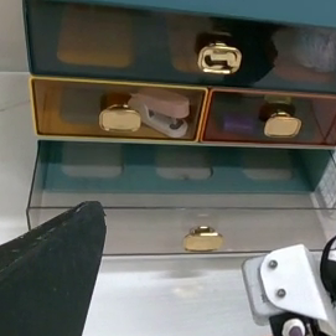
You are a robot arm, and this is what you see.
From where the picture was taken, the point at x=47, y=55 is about 42.8 centimetres away.
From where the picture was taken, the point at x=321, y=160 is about 56.4 centimetres away.
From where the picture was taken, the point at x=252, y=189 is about 58.5 centimetres away.
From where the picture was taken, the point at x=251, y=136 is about 51.3 centimetres away.
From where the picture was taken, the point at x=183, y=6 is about 40.9 centimetres away.
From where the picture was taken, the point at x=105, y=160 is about 59.7 centimetres away.
